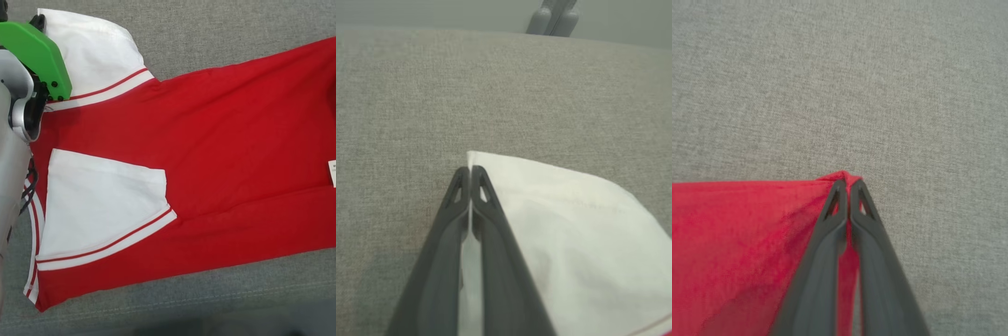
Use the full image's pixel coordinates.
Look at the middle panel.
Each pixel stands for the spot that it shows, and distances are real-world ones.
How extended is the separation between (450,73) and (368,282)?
0.499ft

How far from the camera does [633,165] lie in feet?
0.599

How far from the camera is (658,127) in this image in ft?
0.703

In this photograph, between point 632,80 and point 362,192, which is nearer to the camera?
point 362,192

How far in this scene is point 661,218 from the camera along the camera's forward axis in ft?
0.551

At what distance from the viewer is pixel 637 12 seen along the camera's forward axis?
20.59 inches

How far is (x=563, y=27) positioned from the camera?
51.6 centimetres

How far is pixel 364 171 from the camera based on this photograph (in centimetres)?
11.7

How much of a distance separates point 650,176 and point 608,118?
0.054m

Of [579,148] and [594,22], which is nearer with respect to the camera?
[579,148]

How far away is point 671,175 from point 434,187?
0.578 ft

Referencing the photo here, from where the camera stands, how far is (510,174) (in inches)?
5.80

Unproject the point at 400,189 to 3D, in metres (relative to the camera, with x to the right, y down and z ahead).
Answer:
(-0.058, 0.012, 0.119)

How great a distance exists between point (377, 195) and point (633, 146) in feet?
0.615

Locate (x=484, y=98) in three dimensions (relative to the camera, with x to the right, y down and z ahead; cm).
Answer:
(-1.5, -5.3, 17.0)

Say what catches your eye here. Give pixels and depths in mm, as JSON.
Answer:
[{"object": "grey post", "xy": [554, 19], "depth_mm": 494}]

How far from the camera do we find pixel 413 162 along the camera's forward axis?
12.8 cm

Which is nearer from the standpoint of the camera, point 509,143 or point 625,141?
point 509,143
